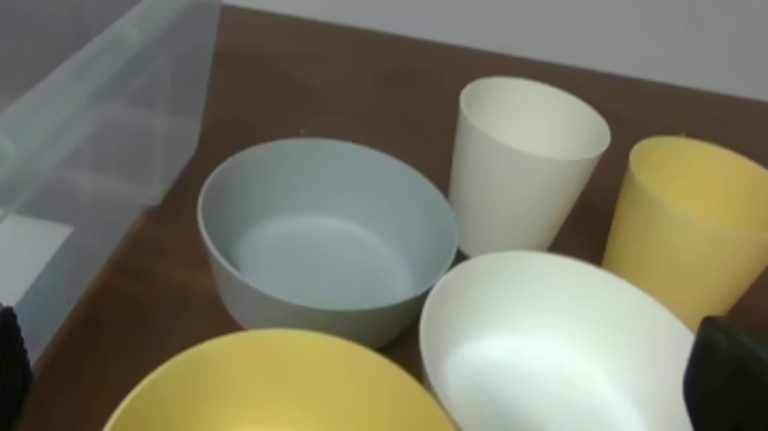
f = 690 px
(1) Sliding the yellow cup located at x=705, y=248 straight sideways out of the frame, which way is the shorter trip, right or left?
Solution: right
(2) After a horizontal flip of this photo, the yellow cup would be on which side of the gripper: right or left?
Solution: left
